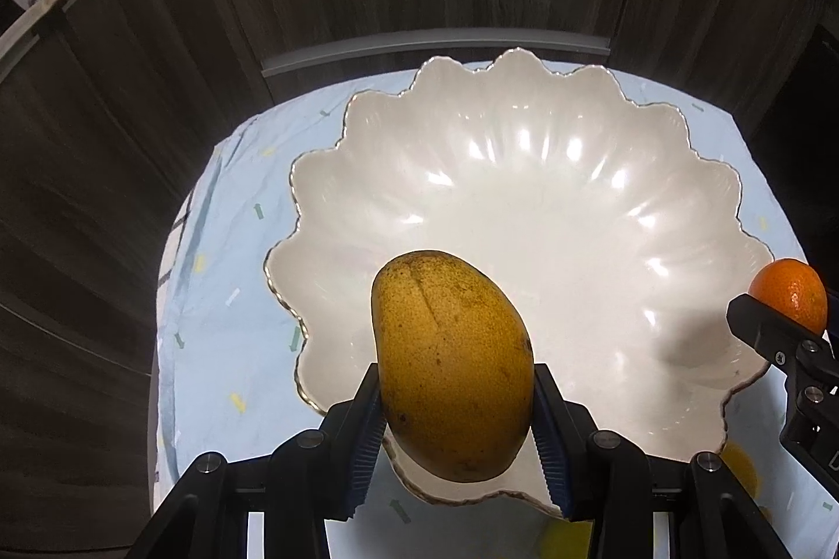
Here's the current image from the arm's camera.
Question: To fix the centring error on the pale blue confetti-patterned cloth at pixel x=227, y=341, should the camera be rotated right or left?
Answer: Left.

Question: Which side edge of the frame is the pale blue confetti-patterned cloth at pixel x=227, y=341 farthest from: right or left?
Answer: Right.

